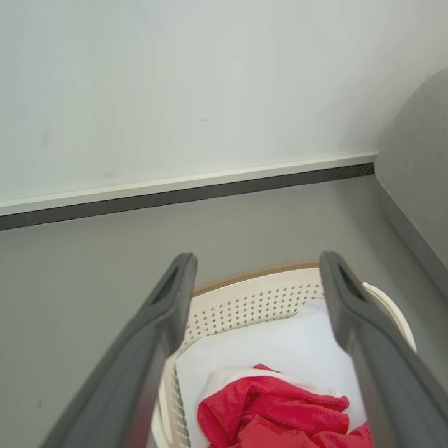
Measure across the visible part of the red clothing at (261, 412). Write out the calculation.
Physical span ~ 17.3 cm
Opposite edges: (198, 412), (341, 412)
Apparent span = 341 - 198 = 143 px
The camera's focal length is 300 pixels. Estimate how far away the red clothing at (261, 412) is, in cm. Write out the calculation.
Distance from the camera = focal length * physical span / apparent span = 300 * 17.3 / 143 = 36.3 cm
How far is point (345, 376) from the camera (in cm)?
42.3
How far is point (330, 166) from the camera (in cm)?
74.7
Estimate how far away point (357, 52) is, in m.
0.56
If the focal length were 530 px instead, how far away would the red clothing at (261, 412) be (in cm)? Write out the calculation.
Distance from the camera = focal length * physical span / apparent span = 530 * 17.3 / 143 = 64.1 cm
